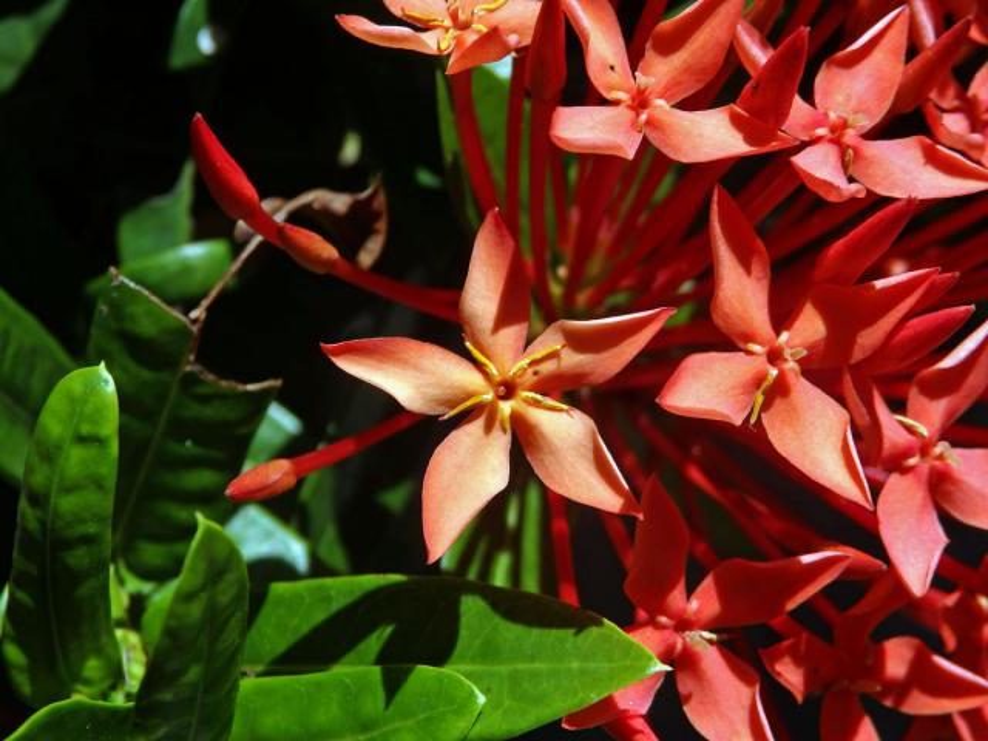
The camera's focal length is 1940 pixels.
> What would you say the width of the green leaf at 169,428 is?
1.3 centimetres
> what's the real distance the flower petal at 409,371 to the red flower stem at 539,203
2.8 centimetres
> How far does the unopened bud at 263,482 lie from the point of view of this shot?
16.2 centimetres
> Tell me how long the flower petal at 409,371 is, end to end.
1.4 centimetres
